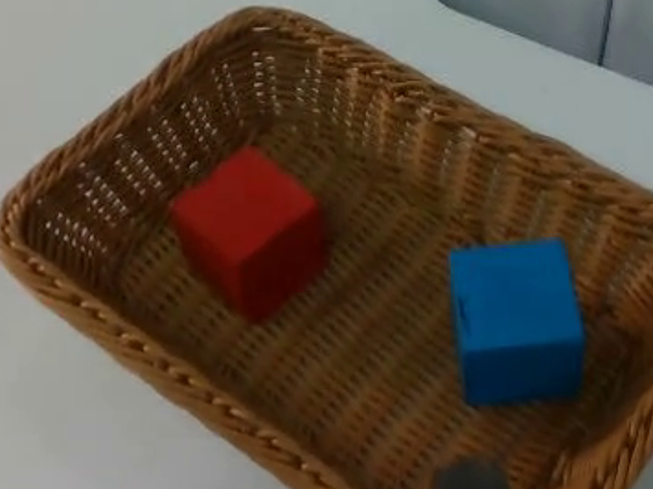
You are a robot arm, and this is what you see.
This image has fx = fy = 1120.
i need the depth for the blue cube at <514, 320>
Give it in metres. No need to be exact. Return JSON. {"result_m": 0.45}
Am I right that the blue cube at <514, 320> is wider than 0.04 m? Return JSON. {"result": true}
